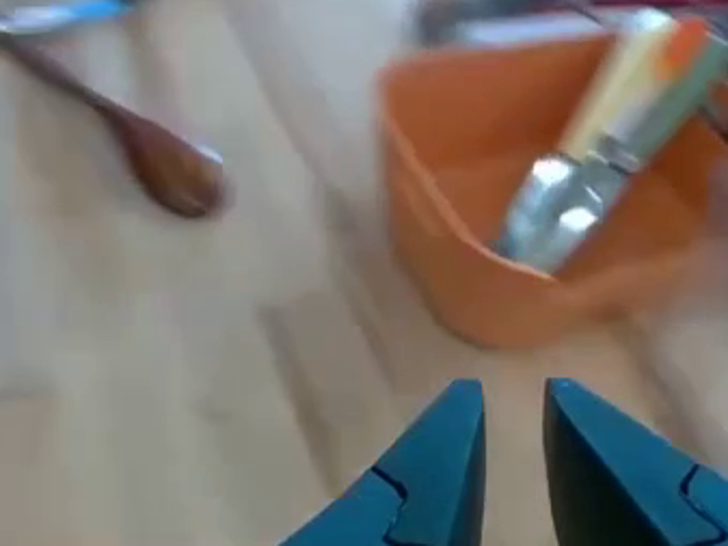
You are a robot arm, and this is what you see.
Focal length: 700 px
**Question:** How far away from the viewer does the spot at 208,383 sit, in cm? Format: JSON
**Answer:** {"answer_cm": 31.9}

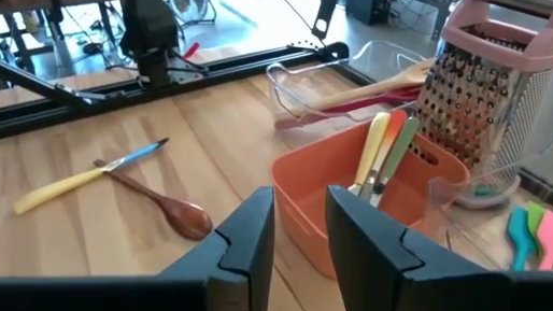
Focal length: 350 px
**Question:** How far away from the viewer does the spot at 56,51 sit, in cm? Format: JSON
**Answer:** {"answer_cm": 236.6}

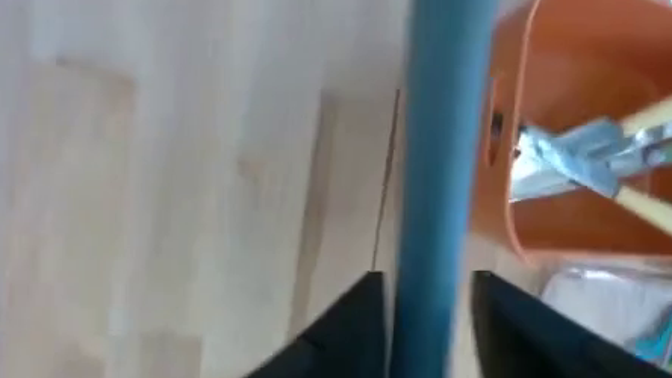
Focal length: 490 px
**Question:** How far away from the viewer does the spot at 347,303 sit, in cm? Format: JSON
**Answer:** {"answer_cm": 8.6}

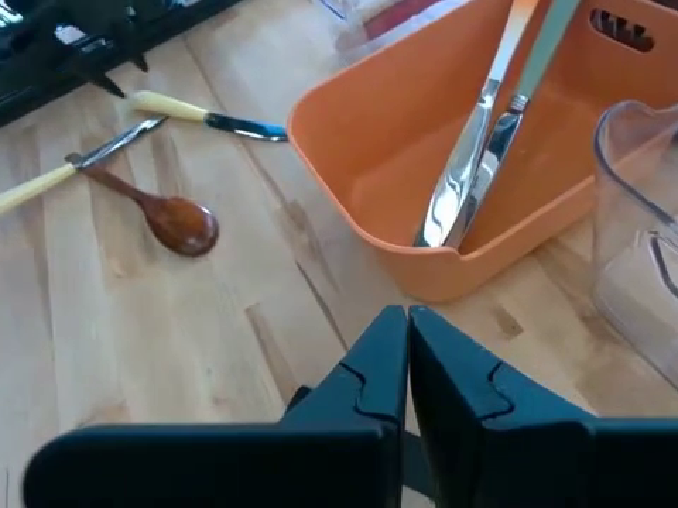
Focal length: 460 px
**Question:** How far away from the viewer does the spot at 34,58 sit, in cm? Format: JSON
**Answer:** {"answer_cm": 37.3}

